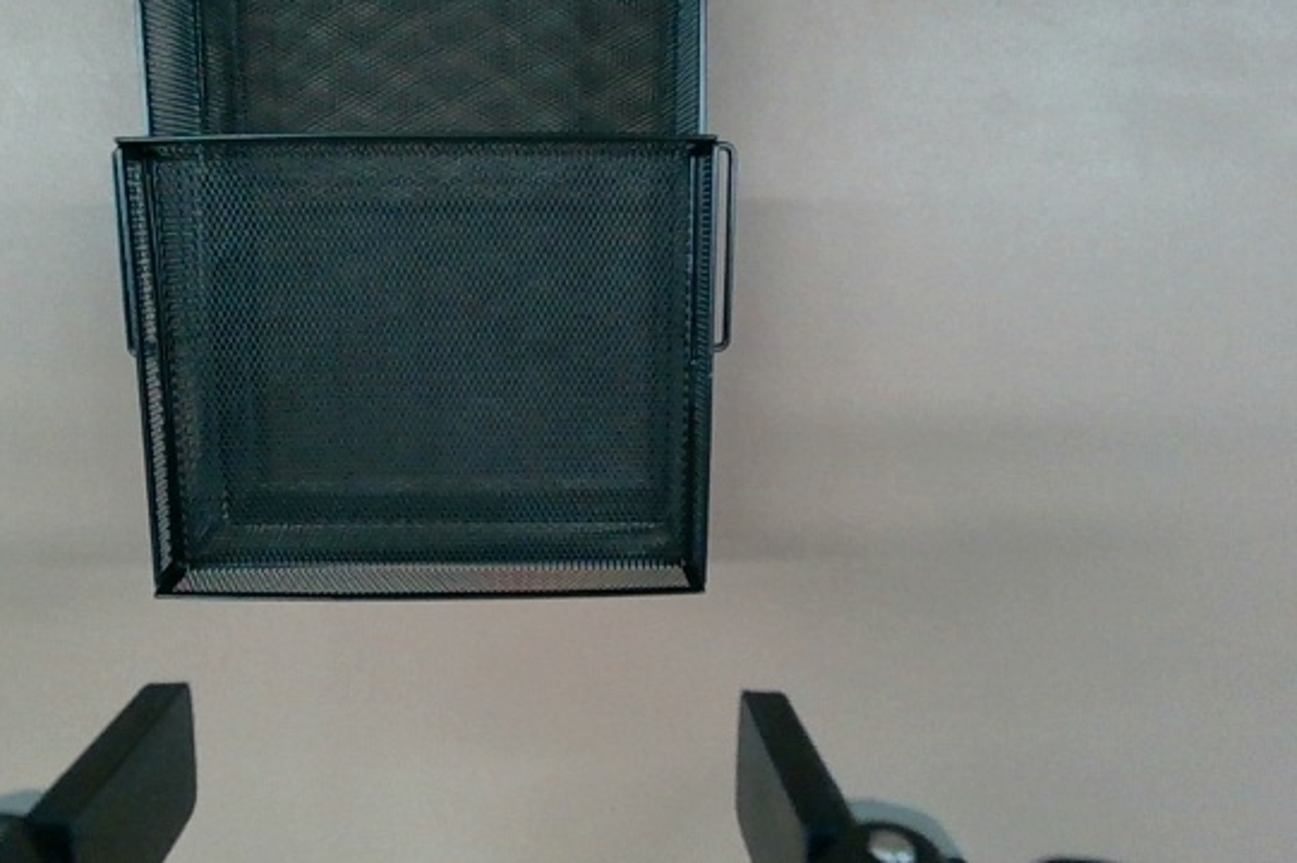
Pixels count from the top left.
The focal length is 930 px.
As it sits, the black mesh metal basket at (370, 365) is 14.4 cm tall.
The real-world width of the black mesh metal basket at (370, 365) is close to 25.3 cm.
